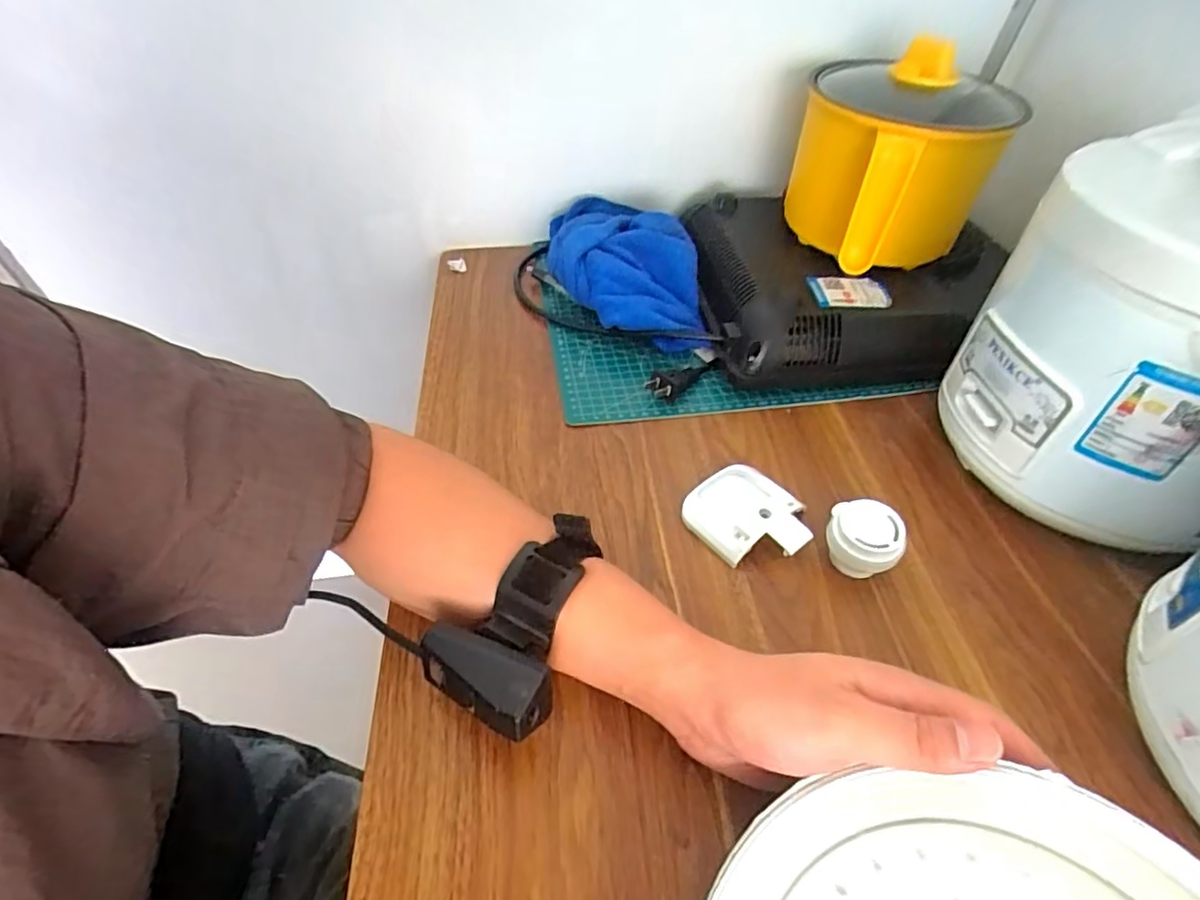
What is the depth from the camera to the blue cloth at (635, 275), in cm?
58.0
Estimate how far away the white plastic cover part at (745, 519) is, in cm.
41.1
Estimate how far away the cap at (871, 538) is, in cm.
38.6
